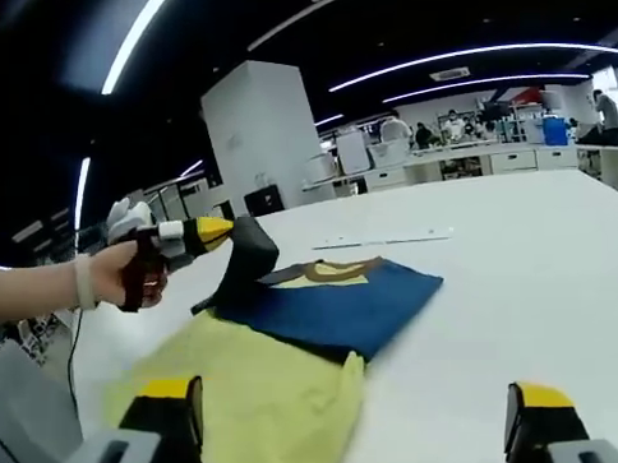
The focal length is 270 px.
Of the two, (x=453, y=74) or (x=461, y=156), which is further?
(x=453, y=74)

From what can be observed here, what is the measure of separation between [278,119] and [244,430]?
3309mm

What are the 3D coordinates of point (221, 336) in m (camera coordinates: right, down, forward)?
(-0.120, 0.135, 0.326)

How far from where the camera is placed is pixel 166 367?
0.28m

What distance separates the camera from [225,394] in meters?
0.21

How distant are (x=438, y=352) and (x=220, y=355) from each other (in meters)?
0.24

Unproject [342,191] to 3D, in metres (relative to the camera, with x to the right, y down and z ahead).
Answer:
(0.410, -0.490, 3.287)

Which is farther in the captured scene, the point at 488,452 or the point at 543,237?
the point at 543,237

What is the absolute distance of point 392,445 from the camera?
119 mm

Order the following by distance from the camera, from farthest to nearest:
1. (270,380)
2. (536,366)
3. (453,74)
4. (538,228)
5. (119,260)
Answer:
(453,74), (538,228), (119,260), (270,380), (536,366)

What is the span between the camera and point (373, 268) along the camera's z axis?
1.221 ft

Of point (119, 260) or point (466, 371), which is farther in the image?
point (119, 260)

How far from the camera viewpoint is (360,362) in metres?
0.20

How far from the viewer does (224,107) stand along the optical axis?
3.09 meters

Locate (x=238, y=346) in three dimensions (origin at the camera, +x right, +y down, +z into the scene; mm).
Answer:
(-88, 132, 291)

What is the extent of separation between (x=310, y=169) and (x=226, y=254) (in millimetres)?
2122

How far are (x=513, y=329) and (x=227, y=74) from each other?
3.66 m

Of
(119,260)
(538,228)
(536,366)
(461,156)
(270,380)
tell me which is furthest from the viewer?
(461,156)

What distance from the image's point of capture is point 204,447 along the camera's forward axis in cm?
15.2

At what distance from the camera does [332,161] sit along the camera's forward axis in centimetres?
275.9

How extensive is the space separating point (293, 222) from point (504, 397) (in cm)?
91.2

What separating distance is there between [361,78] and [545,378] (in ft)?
17.67

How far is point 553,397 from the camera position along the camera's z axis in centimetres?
5.2
